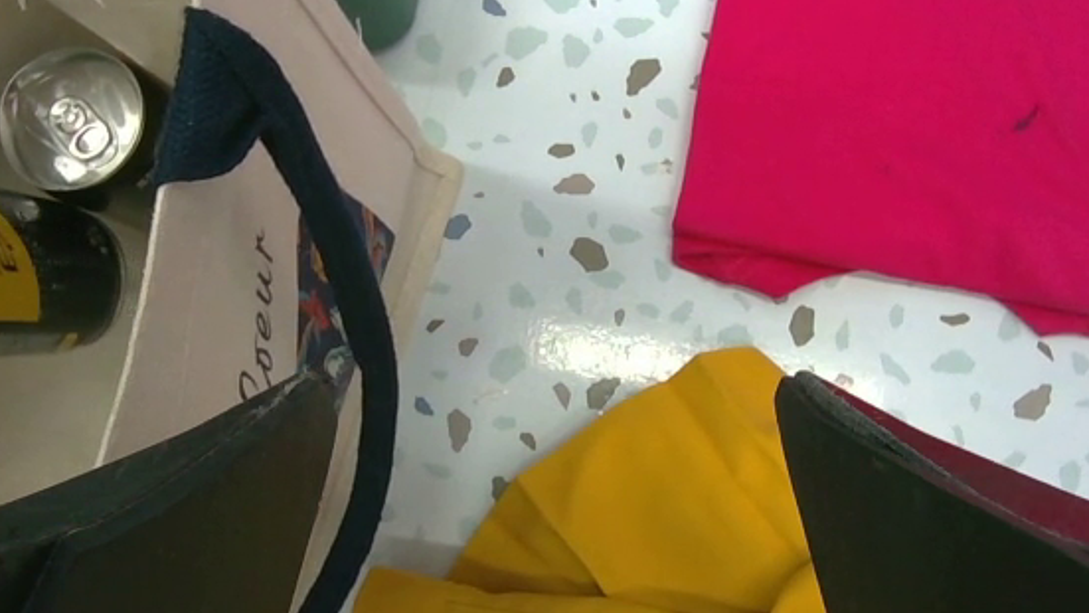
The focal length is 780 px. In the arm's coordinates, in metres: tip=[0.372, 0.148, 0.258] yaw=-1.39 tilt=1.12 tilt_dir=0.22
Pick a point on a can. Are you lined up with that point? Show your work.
Can: at (18, 273)
Where the gripper would land if it went straight down: (592, 445)
Offset right in the picture ≈ -0.181 m
Offset up in the picture ≈ 0.048 m
Picture right, in the arm's axes = (cos(yaw), sin(yaw)) = (cos(-1.39), sin(-1.39)) = (0.180, -0.984)
Picture up, in the arm's axes = (-sin(yaw), cos(yaw)) = (0.984, 0.180)
Move = offset right × picture right + offset up × picture up = -0.181 × (0.180, -0.984) + 0.048 × (0.984, 0.180) = (0.015, 0.187) m
New position = tip + move = (0.372, 0.148) + (0.015, 0.187) = (0.387, 0.335) m
Length of the move = √(0.015² + 0.187²) = 0.188 m
Lined up (within 0.02 m)? 0.188 ≥ 0.02, so no
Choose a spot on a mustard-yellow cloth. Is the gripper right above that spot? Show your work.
Mustard-yellow cloth: at (629, 612)
Where the gripper would land if it went straight down: (592, 445)
Offset right in the picture ≈ 0.015 m
Offset up in the picture ≈ -0.071 m
Picture right, in the arm's axes = (cos(yaw), sin(yaw)) = (cos(-1.39), sin(-1.39)) = (0.180, -0.984)
Picture up, in the arm's axes = (-sin(yaw), cos(yaw)) = (0.984, 0.180)
Move = offset right × picture right + offset up × picture up = 0.015 × (0.180, -0.984) + (-0.071) × (0.984, 0.180) = (-0.067, -0.028) m
New position = tip + move = (0.372, 0.148) + (-0.067, -0.028) = (0.305, 0.120) m
Length of the move = √((-0.067)² + (-0.028)²) = 0.073 m
Lined up (within 0.02 m)? 0.073 ≥ 0.02, so no
